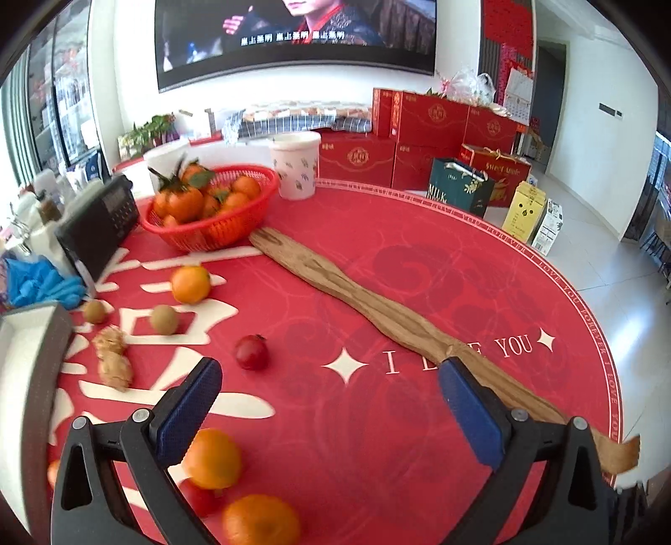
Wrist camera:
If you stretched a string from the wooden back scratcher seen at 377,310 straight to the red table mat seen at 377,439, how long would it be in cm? 9.5 cm
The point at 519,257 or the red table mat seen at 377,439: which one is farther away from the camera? the point at 519,257
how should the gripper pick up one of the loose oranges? Gently, around its middle, without squeezing
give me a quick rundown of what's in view A long wooden piece lies in front of the gripper, with loose oranges, small brown round items and a knobbly root to its left. Behind them are a basket of oranges and a patterned paper cup. Gift boxes are stacked at the back under a TV that's switched on.
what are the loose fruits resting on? A red table covering with white print
